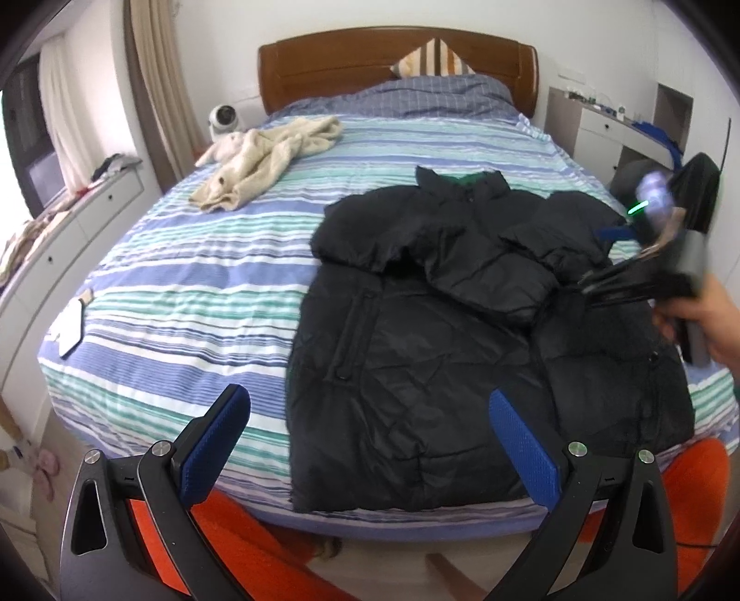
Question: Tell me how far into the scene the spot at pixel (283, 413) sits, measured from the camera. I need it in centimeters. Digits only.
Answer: 27.1

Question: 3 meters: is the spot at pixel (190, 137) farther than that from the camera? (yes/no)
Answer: no

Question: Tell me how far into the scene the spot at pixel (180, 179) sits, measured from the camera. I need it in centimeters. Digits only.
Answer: 166.6

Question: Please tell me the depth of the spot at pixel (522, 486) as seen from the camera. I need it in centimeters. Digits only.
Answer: 18.1

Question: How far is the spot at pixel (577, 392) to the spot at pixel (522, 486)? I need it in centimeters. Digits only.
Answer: 10.7

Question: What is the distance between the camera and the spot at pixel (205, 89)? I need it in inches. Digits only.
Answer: 57.6

